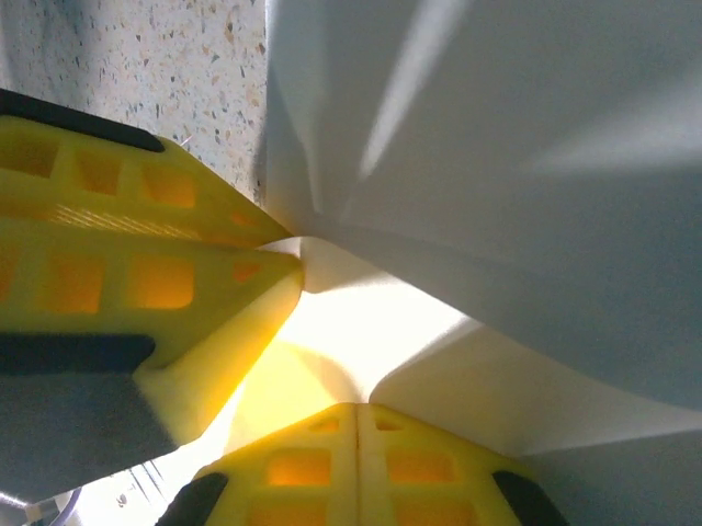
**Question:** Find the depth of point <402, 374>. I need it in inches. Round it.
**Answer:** About 3 inches.

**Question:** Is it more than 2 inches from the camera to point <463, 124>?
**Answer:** Yes.

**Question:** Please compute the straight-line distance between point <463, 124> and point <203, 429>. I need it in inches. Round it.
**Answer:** About 3 inches.

